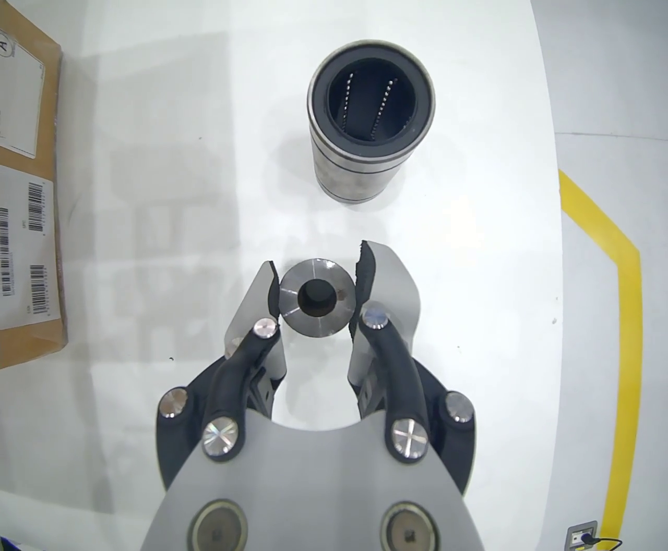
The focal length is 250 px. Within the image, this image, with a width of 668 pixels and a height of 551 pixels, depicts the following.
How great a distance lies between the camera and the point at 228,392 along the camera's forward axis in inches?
2.68

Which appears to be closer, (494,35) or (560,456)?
(494,35)

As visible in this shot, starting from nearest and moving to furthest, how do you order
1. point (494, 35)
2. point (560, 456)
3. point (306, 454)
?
1. point (306, 454)
2. point (494, 35)
3. point (560, 456)

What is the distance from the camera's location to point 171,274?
16.9cm

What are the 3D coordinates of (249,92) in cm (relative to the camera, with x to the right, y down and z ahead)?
(-5.1, -11.8, 16.5)

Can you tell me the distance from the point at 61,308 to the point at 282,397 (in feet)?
0.569

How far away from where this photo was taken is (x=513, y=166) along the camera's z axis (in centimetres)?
15.8

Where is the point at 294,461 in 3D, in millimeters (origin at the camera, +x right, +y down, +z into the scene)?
(-7, 44, 54)

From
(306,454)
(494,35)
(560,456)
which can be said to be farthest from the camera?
(560,456)

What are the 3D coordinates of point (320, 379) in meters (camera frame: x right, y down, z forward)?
(-0.003, 0.077, 0.166)

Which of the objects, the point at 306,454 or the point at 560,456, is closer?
the point at 306,454

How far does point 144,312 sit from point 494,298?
0.787ft

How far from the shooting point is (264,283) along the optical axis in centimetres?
10.9

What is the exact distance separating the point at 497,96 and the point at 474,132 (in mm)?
32

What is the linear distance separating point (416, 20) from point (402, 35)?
0.016m

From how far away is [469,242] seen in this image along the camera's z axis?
16.1 cm

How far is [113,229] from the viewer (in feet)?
0.558

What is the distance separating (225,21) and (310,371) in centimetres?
25.3

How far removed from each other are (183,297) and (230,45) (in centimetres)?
17.9

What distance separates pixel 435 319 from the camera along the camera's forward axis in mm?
162

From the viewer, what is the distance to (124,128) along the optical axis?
0.554 feet

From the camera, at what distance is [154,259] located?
16.9 centimetres

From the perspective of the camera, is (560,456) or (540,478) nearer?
(540,478)
